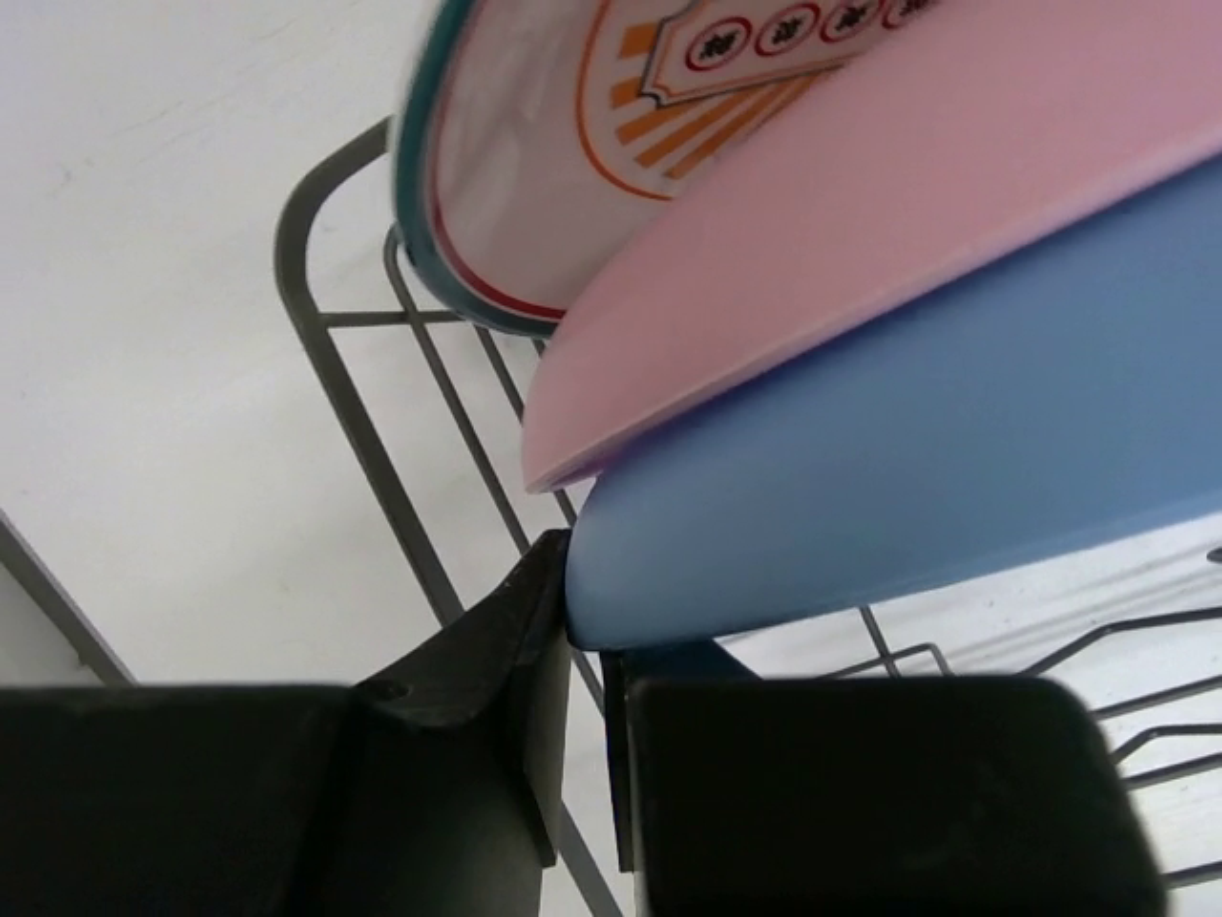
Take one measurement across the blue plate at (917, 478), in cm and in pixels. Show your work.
Actual span ≈ 2.7 cm
Opposite edges: (864, 327), (981, 574)
Span in pixels = √((981 − 864)² + (574 − 327)²) = 273 px
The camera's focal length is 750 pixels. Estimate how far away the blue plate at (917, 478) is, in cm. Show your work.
Distance = focal length × actual span / span in pixels = 750 × 2.7 / 273 = 7.4 cm
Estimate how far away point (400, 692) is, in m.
0.073
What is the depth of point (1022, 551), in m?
0.067
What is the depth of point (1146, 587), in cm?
27.9
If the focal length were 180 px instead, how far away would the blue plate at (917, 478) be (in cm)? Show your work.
Distance = focal length × actual span / span in pixels = 180 × 2.7 / 273 = 1.8 cm
